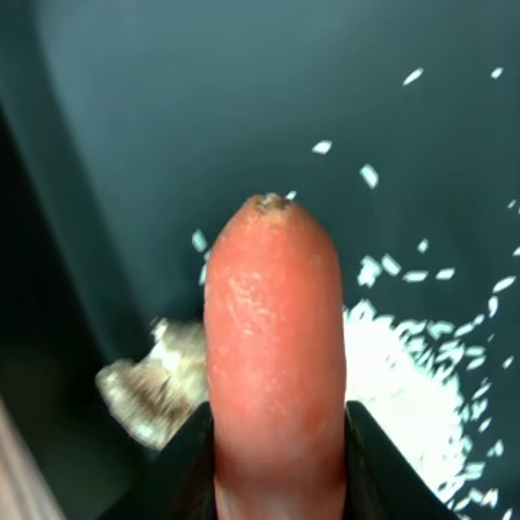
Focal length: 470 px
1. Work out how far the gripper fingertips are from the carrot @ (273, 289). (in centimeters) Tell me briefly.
The Euclidean distance from the gripper fingertips to the carrot @ (273, 289) is 4 cm.
